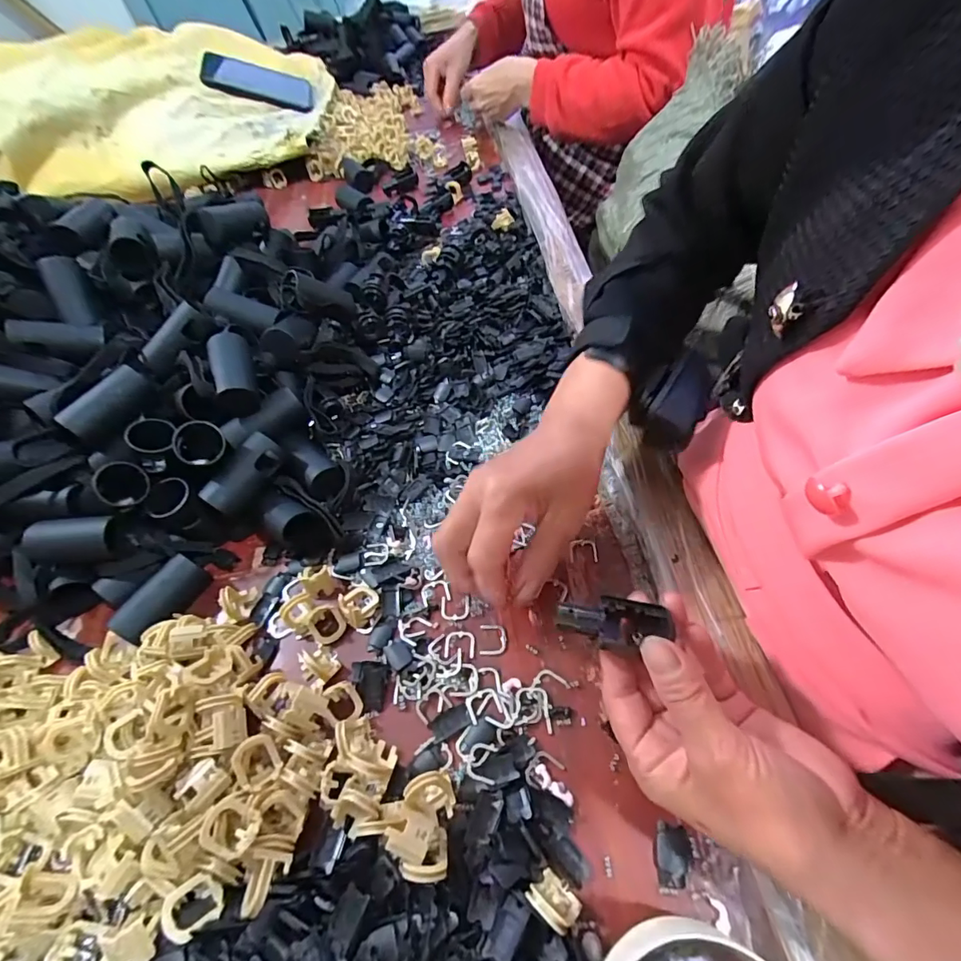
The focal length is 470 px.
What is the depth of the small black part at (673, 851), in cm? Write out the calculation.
Opposite edges: (671, 823), (671, 890)
Physical size: about 3.2 cm
Size in pixels = 890 - 823 = 67 px
Distance from the camera = focal length * physical size / size in pixels = 470 * 3.2 / 67 = 22.4 cm
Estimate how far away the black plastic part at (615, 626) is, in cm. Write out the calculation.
Opposite edges: (555, 620), (675, 626)
Physical size: about 5.8 cm
Size in pixels = sqrt((675 - 555)^2 + (626 - 620)^2) = 120 px
Distance from the camera = focal length * physical size / size in pixels = 470 * 5.8 / 120 = 22.7 cm
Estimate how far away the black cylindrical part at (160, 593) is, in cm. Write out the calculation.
Opposite edges: (120, 638), (199, 565)
Physical size: about 7.5 cm
Size in pixels = sqrt((199 - 120)^2 + (638 - 565)^2) = 108 px
Distance from the camera = focal length * physical size / size in pixels = 470 * 7.5 / 108 = 32.6 cm
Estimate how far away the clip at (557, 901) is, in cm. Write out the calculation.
Opposite edges: (530, 883), (574, 927)
Physical size: about 2.8 cm
Size in pixels = sqrt((574 - 530)^2 + (927 - 883)^2) = 62 px
Distance from the camera = focal length * physical size / size in pixels = 470 * 2.8 / 62 = 21.2 cm
